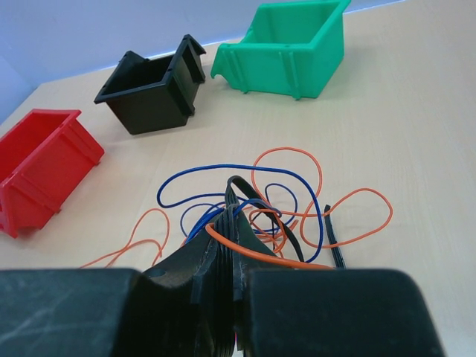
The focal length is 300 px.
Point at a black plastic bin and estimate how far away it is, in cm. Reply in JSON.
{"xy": [149, 94], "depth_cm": 40.0}
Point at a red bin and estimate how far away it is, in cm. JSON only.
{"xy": [48, 152], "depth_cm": 38.2}
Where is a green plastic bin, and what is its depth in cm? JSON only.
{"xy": [290, 52], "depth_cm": 34.4}
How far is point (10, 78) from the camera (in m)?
0.75
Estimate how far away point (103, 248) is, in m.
0.34
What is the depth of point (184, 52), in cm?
45.5
